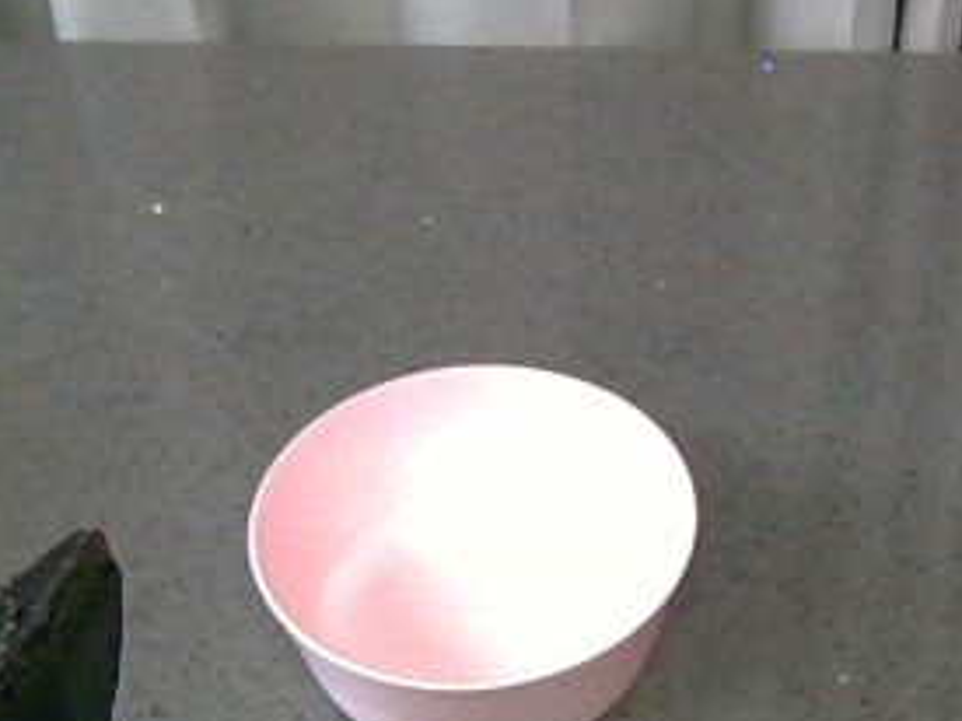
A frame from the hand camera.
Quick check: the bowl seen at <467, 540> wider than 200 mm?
no
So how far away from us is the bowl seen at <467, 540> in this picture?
429 mm
